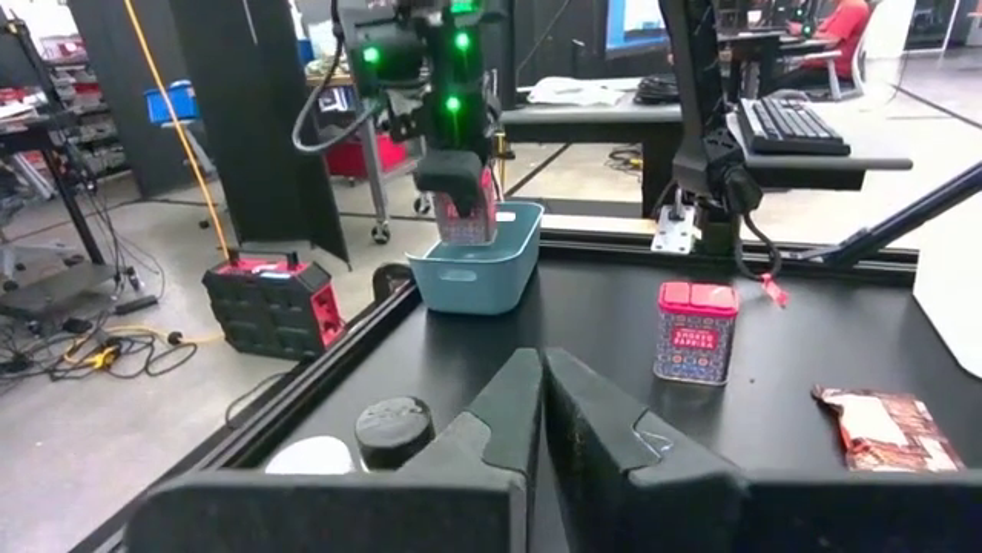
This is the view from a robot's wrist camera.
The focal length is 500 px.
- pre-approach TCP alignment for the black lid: left: 6.8 cm and down: 11.5 cm
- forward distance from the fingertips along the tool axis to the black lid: 13.7 cm
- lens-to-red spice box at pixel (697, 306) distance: 42.3 cm
